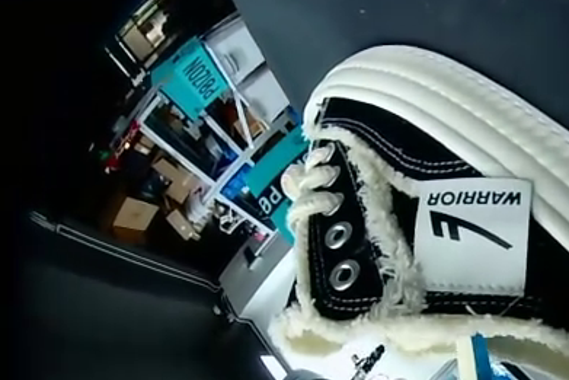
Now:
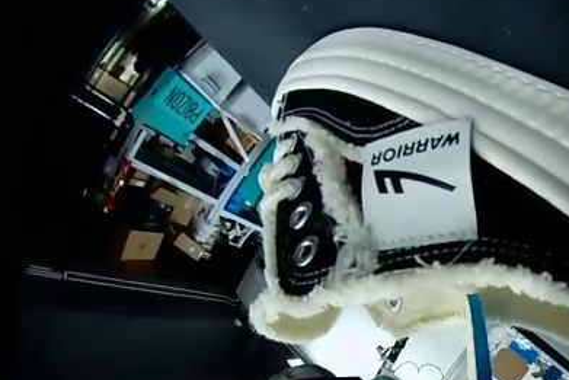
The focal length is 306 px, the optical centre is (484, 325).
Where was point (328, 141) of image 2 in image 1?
[375, 164]
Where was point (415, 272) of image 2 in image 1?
[465, 320]
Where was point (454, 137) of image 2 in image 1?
[516, 197]
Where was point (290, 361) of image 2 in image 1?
[263, 358]
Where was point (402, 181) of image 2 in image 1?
[459, 228]
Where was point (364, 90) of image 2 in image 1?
[421, 120]
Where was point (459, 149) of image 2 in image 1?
[519, 210]
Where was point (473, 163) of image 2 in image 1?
[531, 227]
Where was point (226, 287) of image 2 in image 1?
[210, 272]
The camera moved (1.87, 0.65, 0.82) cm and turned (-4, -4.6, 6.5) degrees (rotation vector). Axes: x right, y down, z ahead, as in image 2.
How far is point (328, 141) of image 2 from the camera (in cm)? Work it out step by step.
In image 1: (375, 164)
Lens distortion: too large to triangulate
Estimated depth ≈ 8.9 cm
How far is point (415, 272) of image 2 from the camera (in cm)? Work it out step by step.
In image 1: (465, 320)
Lens distortion: small
Corrected for the turn = (465, 320) rotated by (4, 4.6, -6.5) degrees = (488, 299)
Shift in x = 488 - 415 = 73 px
Pixels from centre = 488 - 484 = 4 px
Depth = (focal length · move right - pixels from centre · move ahead) / shift = (306 · 1.87 - 4 · 0.82) / 73 = (572.22 - 3.28) / 73 = 568.94 / 73 = 7.8 cm
